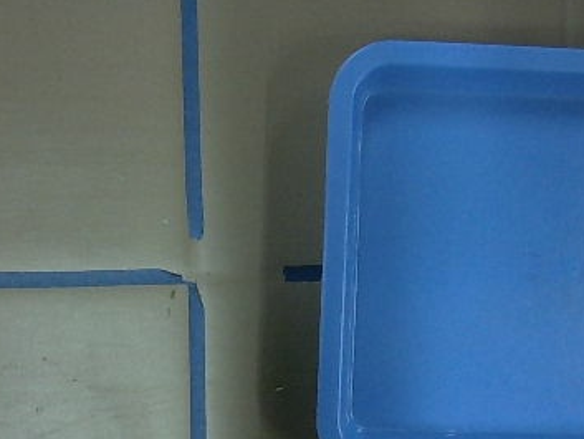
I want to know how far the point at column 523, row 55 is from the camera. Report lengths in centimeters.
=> Roughly 46.4 cm.
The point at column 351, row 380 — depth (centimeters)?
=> Roughly 49.1 cm.
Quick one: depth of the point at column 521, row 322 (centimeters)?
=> Roughly 49.9 cm.
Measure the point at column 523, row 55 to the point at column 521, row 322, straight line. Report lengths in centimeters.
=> Roughly 16.8 cm.
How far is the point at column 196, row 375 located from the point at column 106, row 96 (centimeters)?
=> Roughly 18.4 cm.
